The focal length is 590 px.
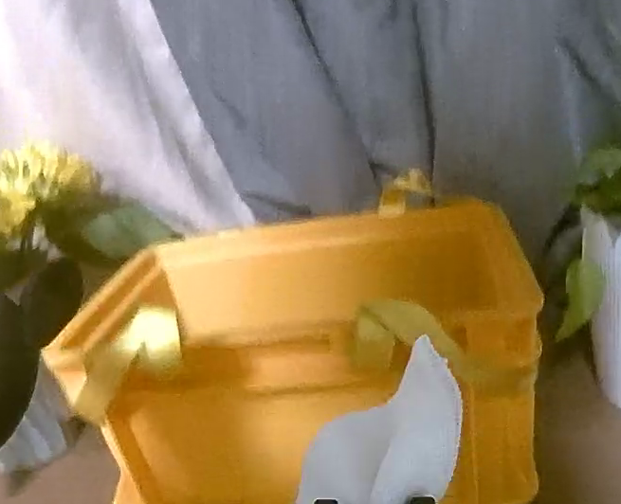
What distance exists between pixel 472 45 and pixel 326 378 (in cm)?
26.5

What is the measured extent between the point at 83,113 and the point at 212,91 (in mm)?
126

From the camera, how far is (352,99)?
1.566ft

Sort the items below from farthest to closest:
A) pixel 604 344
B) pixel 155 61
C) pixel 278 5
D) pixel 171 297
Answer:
1. pixel 155 61
2. pixel 171 297
3. pixel 278 5
4. pixel 604 344

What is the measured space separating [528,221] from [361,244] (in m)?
0.146

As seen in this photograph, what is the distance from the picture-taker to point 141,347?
0.989 ft

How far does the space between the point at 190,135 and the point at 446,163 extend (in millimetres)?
247

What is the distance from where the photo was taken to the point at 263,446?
13.01 inches

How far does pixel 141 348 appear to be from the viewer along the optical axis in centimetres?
30.1

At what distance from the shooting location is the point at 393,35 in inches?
17.96

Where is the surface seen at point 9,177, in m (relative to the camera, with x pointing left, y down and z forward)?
(0.240, -0.068, 0.422)

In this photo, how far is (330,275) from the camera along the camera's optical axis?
0.458 meters

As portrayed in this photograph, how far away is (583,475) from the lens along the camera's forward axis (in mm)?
332

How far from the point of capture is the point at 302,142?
487 millimetres

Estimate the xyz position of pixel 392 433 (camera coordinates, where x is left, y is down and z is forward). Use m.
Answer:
(-0.017, 0.039, 0.119)

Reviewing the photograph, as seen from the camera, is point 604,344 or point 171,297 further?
point 171,297

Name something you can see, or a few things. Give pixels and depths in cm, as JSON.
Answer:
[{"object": "white cloth", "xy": [410, 430], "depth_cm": 11.5}]
